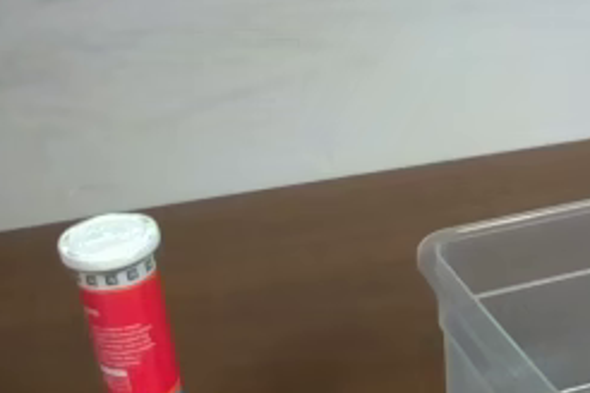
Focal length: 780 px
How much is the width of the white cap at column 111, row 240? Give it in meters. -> I'd put it at 0.034 meters.
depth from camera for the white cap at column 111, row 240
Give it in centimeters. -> The depth is 26.7 centimeters.
